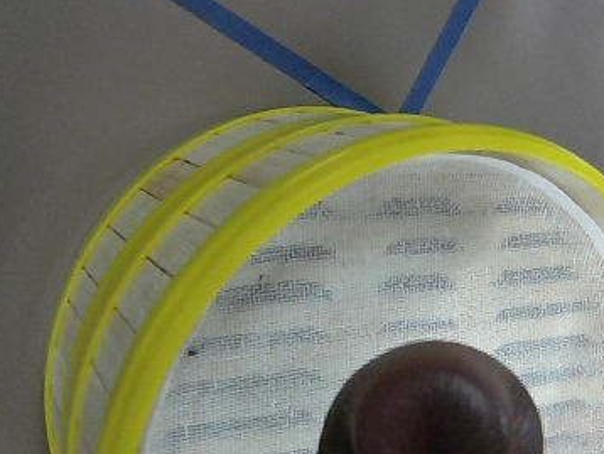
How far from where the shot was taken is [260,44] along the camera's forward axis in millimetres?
327

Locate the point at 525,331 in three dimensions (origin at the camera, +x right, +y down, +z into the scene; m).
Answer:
(0.085, 0.040, 0.291)

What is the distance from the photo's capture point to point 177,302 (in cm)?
20.5

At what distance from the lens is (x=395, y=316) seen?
0.879 feet

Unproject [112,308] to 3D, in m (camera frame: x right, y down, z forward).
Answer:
(-0.058, 0.025, 0.245)

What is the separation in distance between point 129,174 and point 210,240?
0.115 metres

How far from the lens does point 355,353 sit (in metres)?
0.264

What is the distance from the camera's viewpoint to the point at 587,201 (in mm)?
272

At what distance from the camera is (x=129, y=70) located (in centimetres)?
30.8

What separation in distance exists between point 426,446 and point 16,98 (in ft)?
0.697

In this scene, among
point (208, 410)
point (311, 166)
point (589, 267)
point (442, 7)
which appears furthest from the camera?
point (442, 7)

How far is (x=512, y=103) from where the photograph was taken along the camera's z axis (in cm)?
38.0

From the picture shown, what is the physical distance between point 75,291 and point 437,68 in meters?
0.187

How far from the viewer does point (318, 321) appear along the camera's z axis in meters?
0.256

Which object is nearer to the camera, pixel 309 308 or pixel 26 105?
pixel 309 308

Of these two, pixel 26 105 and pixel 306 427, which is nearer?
pixel 306 427

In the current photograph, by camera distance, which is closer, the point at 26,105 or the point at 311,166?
the point at 311,166

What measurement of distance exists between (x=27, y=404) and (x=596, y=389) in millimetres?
225

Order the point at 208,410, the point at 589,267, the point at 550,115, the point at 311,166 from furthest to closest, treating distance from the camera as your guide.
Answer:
1. the point at 550,115
2. the point at 589,267
3. the point at 208,410
4. the point at 311,166

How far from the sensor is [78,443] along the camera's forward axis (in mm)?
238

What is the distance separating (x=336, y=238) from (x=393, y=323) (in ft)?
0.126

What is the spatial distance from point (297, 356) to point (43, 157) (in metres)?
0.125

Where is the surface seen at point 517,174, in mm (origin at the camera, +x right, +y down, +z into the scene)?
(76, -18, 269)
